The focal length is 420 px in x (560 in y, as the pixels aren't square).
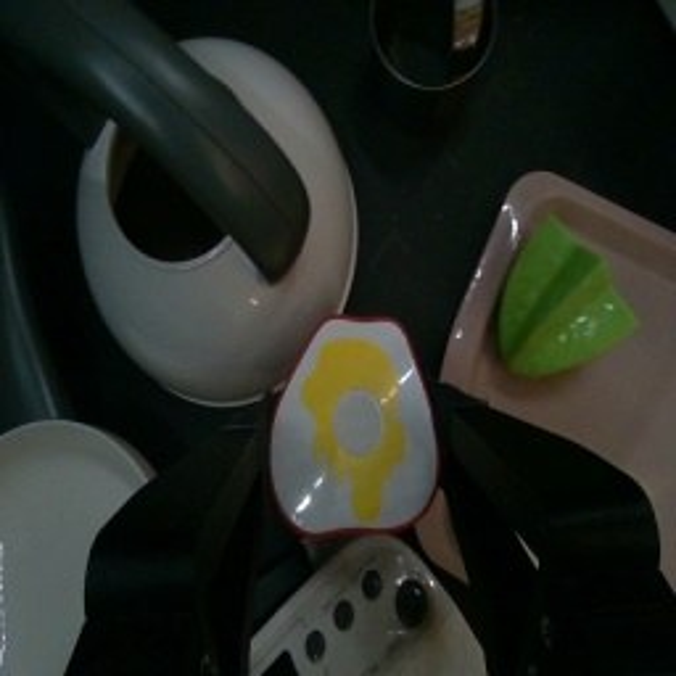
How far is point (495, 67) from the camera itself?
28.7 cm

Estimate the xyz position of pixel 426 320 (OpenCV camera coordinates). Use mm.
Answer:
(57, -10, 271)

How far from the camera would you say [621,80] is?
0.28 meters

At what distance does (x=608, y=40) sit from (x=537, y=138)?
0.07 m

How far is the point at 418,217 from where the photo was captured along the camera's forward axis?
0.28 m

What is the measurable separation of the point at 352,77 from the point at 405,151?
0.185 feet

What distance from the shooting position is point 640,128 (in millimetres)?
278

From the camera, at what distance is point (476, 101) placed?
28.5 centimetres

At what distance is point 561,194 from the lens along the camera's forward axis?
0.26 metres

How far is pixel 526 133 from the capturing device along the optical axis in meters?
0.28

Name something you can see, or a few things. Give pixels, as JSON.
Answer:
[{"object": "white kettle", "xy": [186, 265]}]

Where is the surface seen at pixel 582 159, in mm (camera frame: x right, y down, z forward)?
(164, -92, 277)

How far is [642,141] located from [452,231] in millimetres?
137

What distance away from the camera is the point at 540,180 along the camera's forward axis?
0.842 feet

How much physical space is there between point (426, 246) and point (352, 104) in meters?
0.09
